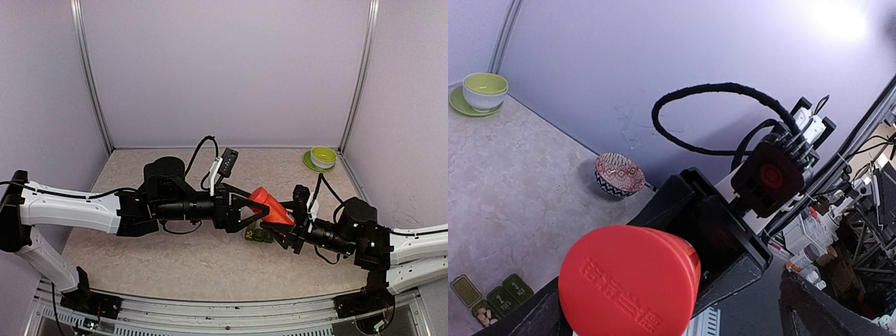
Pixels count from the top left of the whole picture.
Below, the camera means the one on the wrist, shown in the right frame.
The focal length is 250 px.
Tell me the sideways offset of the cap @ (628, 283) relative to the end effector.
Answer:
Left: 1.6 cm.
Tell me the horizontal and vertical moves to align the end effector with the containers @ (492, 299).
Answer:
Left: 22.3 cm, down: 15.4 cm.
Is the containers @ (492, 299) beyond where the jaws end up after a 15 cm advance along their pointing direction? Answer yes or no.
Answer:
No.
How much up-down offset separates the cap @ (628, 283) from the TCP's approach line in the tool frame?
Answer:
Up: 1.9 cm.
